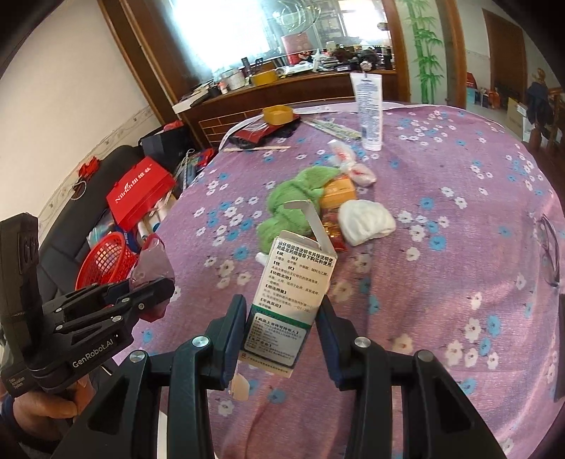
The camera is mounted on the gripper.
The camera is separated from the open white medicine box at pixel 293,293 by 0.111 m.
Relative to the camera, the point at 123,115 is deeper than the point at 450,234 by 0.870 m.
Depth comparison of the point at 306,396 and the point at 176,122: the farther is the point at 176,122.
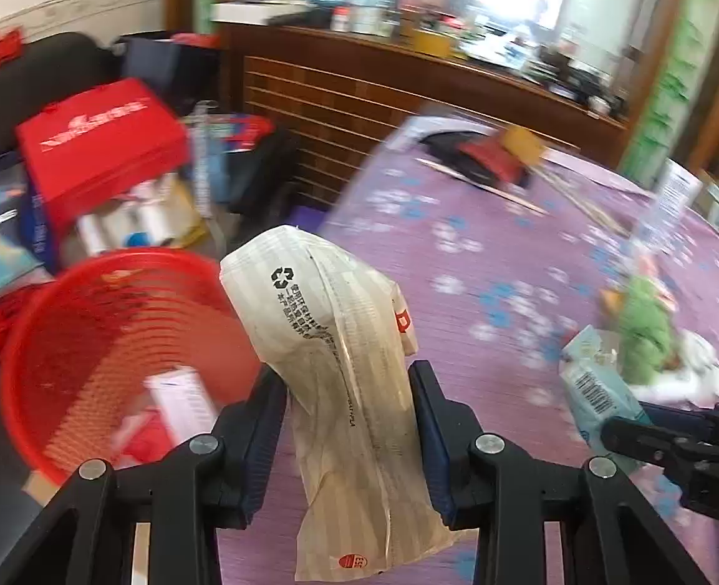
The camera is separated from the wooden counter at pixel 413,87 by 0.865 m.
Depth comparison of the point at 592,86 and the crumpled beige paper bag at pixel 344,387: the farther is the point at 592,86.
